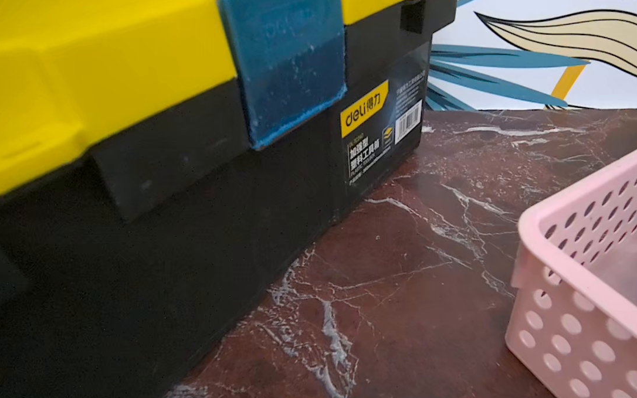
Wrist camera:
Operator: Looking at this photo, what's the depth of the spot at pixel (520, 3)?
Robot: Roughly 38.0 cm.
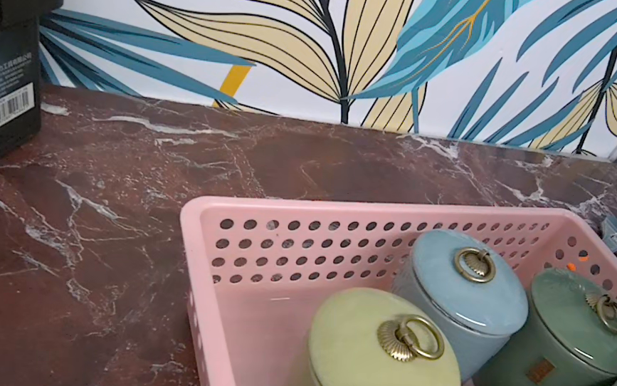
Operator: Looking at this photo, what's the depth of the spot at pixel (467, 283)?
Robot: Roughly 27.8 cm.
